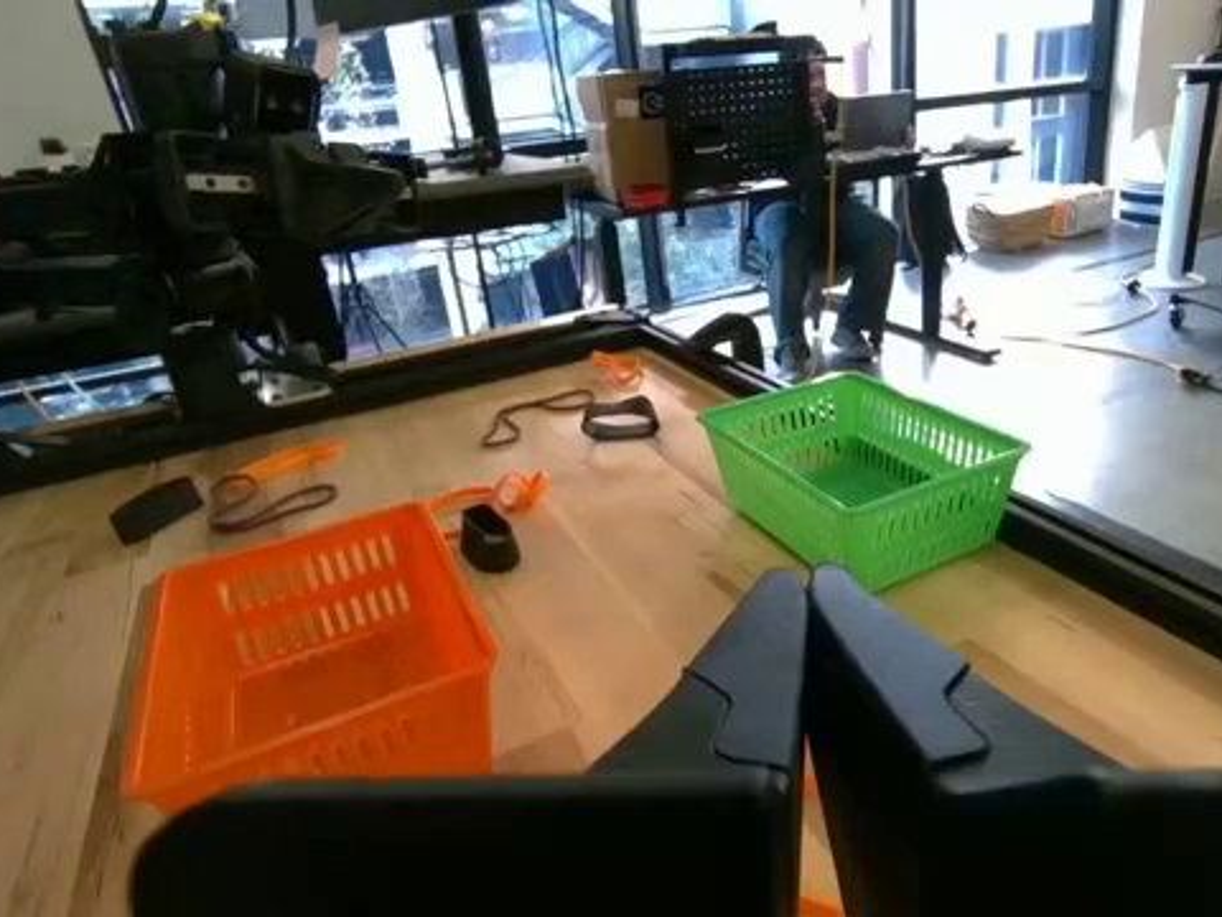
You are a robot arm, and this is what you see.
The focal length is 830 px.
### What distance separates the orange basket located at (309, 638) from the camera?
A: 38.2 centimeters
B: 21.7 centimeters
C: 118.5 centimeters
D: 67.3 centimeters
A

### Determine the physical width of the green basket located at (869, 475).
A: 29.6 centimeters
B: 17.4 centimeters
B

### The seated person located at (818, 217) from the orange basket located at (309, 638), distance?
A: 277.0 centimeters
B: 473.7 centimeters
A

